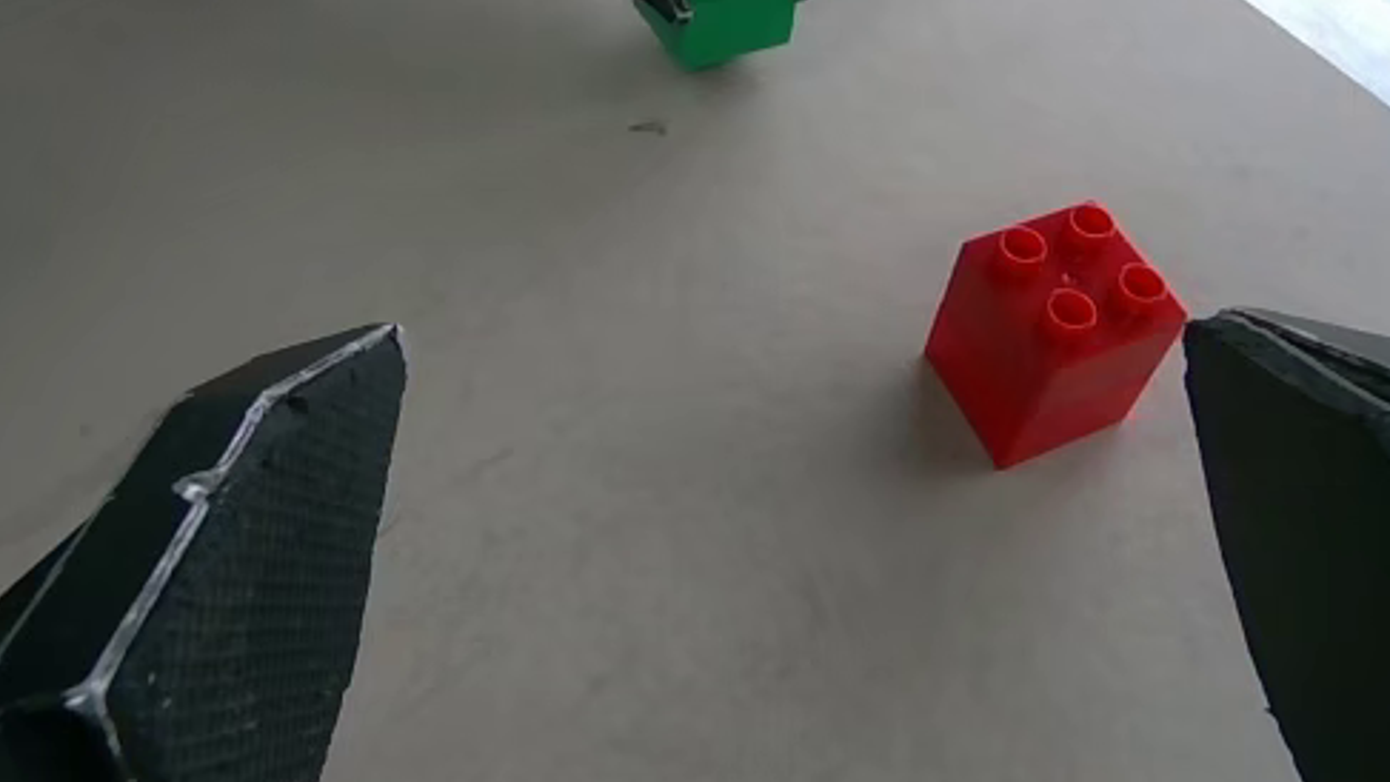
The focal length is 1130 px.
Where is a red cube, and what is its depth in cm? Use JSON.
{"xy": [1057, 318], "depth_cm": 19.6}
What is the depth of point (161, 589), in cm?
6.1
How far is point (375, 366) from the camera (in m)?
0.093
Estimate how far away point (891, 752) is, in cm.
18.0
